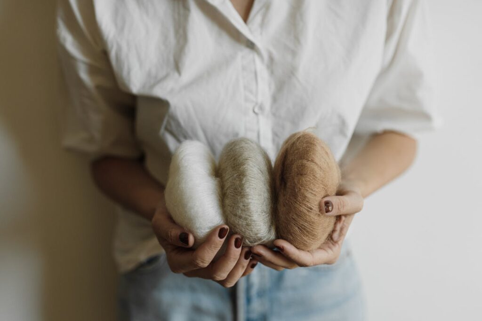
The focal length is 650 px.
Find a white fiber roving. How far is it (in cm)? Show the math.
Position in the image: (194, 191)
Edge pixels: (188, 140), (201, 242)
Span in pixels = sqrt((201 - 188)^2 + (242 - 140)^2) = 103 px
True span ≈ 10.7 cm
Depth = focal length * true span / span in pixels = 650 * 10.7 / 103 = 67.5 cm
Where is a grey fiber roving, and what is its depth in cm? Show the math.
Position in the image: (247, 191)
Edge pixels: (238, 138), (257, 243)
Span in pixels = sqrt((257 - 238)^2 + (243 - 138)^2) = 107 px
True span ≈ 10.9 cm
Depth = focal length * true span / span in pixels = 650 * 10.9 / 107 = 66.2 cm
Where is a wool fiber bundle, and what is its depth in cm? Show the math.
Position in the image: (304, 189)
Edge pixels: (302, 249), (305, 132)
Span in pixels = sqrt((305 - 302)^2 + (249 - 132)^2) = 117 px
True span ≈ 11.9 cm
Depth = focal length * true span / span in pixels = 650 * 11.9 / 117 = 66.1 cm
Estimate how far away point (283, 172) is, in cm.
68.2
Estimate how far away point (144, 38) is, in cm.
81.5
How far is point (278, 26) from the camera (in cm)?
80.8
